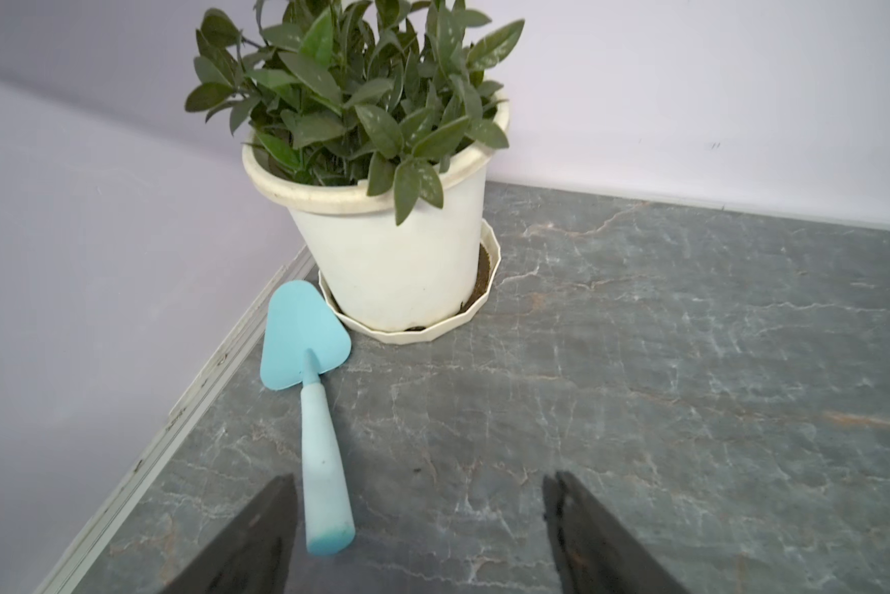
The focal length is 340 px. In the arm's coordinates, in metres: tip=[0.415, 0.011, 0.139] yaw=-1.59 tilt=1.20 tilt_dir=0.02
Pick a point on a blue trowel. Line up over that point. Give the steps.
Blue trowel: pixel (317, 422)
Spot straight below the gripper: (439, 561)
Error right in the picture ≈ -0.077 m
Error up in the picture ≈ 0.071 m
Picture right, in the arm's axes = (cos(yaw), sin(yaw)) = (cos(-1.59), sin(-1.59)) = (-0.019, -1.000)
Picture up, in the arm's axes = (-sin(yaw), cos(yaw)) = (1.000, -0.019)
Move = error right × picture right + error up × picture up = -0.077 × (-0.019, -1.000) + 0.071 × (1.000, -0.019) = (0.072, 0.076) m
New position = tip + move = (0.415, 0.011) + (0.072, 0.076) = (0.487, 0.087) m
Distance to move = √(0.072² + 0.076²) = 0.105 m
Lined up already (within 0.02 m)? 0.105 ≥ 0.02, so no
